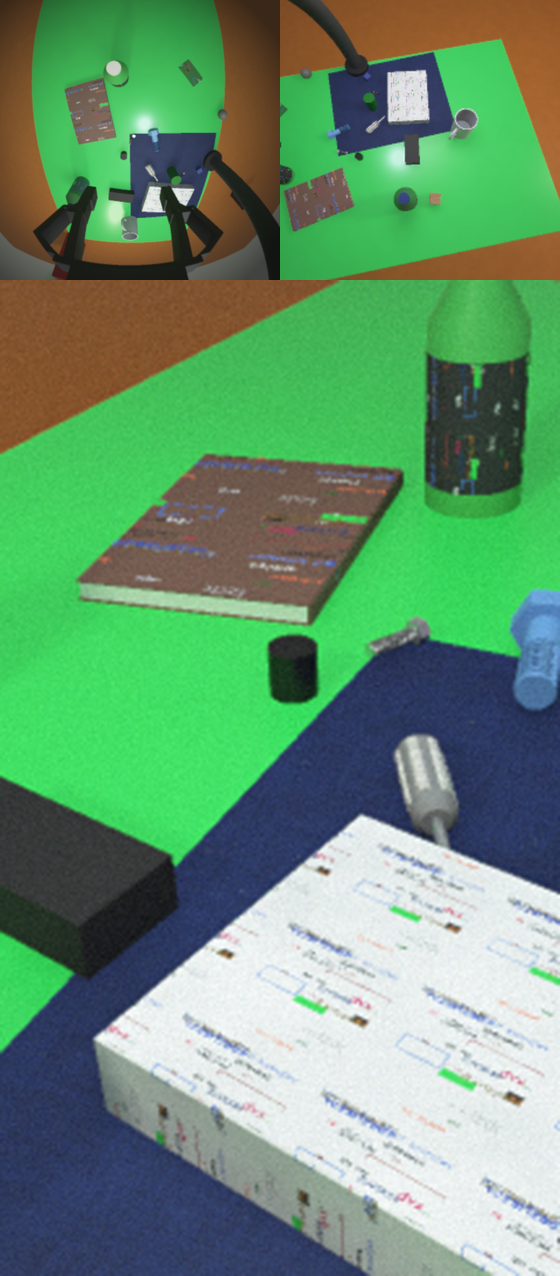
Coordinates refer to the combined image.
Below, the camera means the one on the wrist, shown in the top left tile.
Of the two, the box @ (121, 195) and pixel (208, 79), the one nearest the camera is pixel (208, 79).
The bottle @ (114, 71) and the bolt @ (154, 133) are 0.24 m apart.
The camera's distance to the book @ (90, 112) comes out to 0.40 m.
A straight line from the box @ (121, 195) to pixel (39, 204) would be 1.75 m long.
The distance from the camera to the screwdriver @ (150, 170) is 0.48 m.
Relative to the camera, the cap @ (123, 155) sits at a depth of 0.44 m.
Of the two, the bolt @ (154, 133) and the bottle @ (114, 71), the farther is the bolt.
